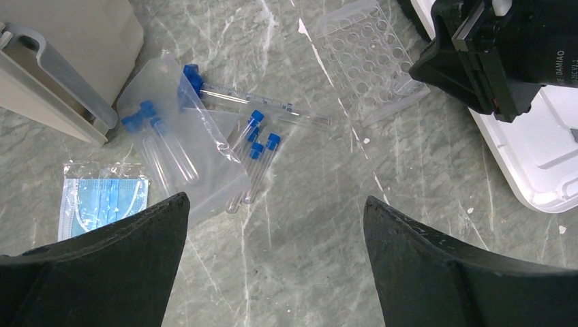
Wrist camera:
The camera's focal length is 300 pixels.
### If this picture were rotated 180 degrees, would the blue cap located at x=273, y=139 end up to the right or left of the packaged blue face mask located at x=101, y=201?
Left.

### For someone standing opposite the camera and facing it, is the packaged blue face mask located at x=101, y=201 to their left or right of the blue cap located at x=273, y=139?
Right.

### Turn the image a quarter turn counterclockwise. Which of the packaged blue face mask located at x=101, y=201 or the blue cap located at x=273, y=139 would then be further left?
The blue cap.

